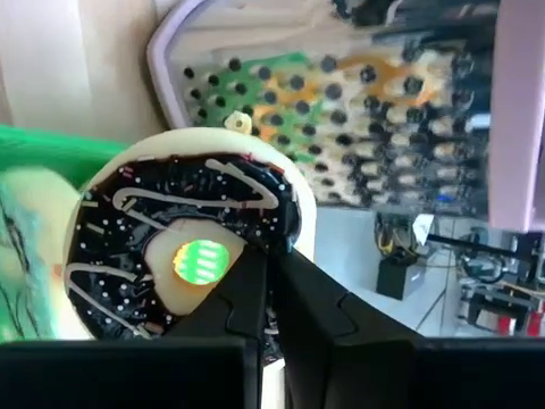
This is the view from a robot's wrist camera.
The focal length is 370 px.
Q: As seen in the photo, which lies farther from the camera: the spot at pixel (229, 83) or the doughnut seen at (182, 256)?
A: I think the spot at pixel (229, 83).
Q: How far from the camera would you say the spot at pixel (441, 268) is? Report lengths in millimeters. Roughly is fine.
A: 4094 mm from the camera.
